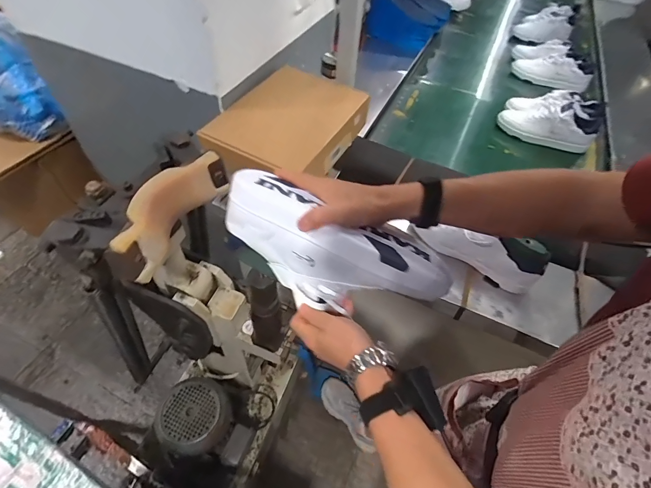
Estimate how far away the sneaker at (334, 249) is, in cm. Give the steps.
Edge pixels: (228, 195), (447, 293)
True size parallel to the image plane ≈ 31.8 cm
Apparent size = √((447 - 228)² + (293 - 195)²) = 240 px
Focal length ≈ 350 px
Depth = focal length × true size / apparent size = 350 × 31.8 / 240 = 46.4 cm
